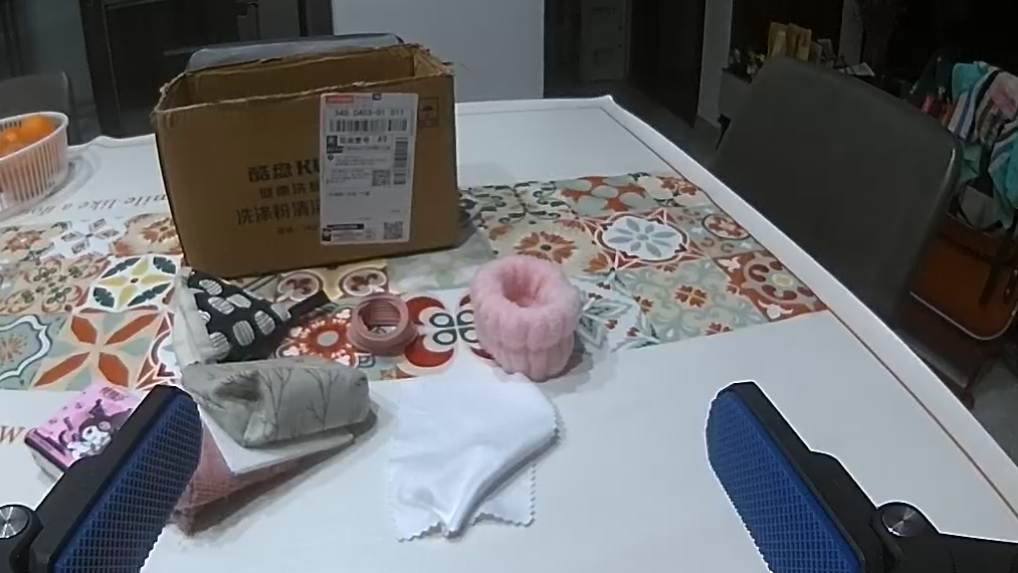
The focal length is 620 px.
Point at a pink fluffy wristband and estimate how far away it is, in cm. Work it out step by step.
Location: (525, 313)
Edges: (473, 309), (577, 326)
Span in the image = sqrt((577 - 473)^2 + (326 - 309)^2) = 105 px
Actual span: about 6.4 cm
Distance = focal length * actual span / span in the image = 620 * 6.4 / 105 = 37.8 cm
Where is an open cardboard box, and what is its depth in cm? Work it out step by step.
Location: (307, 174)
Edges: (162, 172), (455, 138)
Span in the image = sqrt((455 - 162)^2 + (172 - 138)^2) = 295 px
Actual span: about 23.0 cm
Distance = focal length * actual span / span in the image = 620 * 23.0 / 295 = 48.3 cm
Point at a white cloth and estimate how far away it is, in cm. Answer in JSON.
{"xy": [472, 449], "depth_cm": 31.4}
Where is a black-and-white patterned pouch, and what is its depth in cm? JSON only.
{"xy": [228, 308], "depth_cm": 38.3}
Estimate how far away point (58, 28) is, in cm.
160.3
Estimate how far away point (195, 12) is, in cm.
327.0
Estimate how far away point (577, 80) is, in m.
3.674
